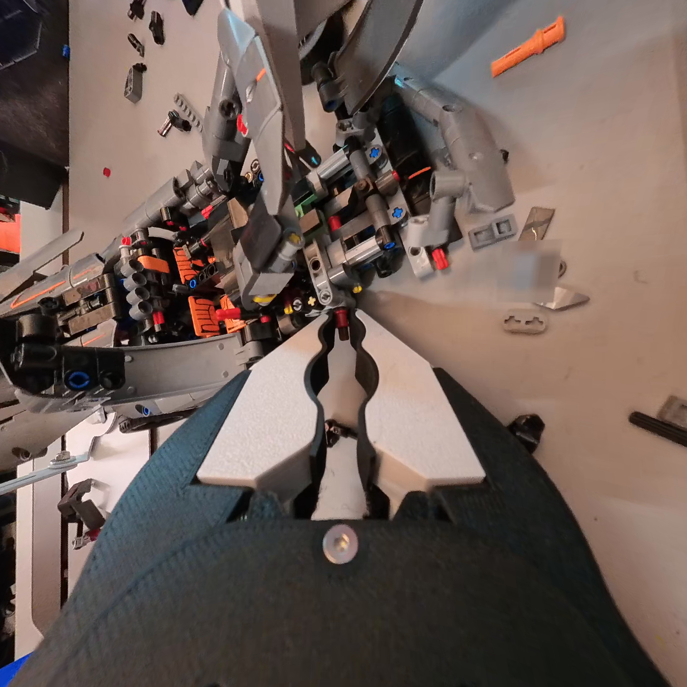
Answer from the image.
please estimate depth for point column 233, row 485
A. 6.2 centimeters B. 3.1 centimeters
A
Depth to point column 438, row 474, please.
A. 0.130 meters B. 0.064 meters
B
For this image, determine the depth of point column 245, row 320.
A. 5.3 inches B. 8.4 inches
A
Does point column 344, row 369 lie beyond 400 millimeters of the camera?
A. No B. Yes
A
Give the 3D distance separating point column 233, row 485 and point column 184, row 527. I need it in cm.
1.1 centimeters.
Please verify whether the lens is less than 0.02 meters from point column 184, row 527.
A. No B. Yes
A
